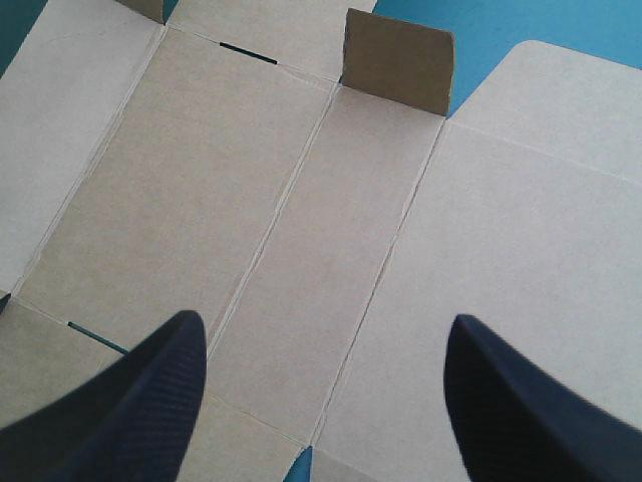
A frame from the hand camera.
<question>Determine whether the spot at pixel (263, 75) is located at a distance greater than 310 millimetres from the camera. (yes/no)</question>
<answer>Yes</answer>
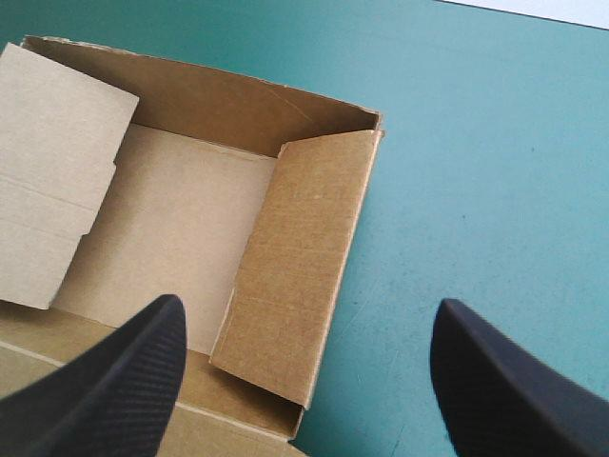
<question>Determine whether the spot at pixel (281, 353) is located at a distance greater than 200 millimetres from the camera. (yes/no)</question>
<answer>Yes</answer>
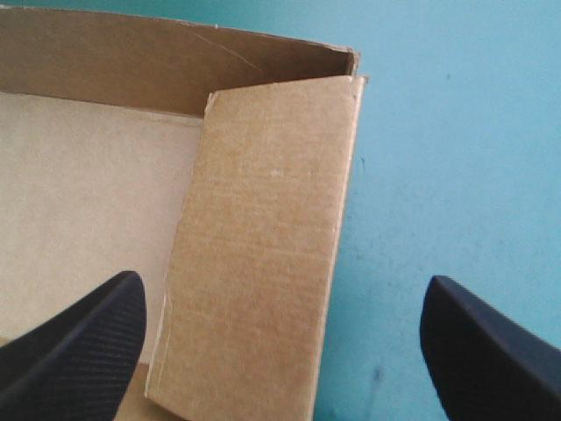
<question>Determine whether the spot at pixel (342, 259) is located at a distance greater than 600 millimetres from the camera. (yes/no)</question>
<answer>No</answer>
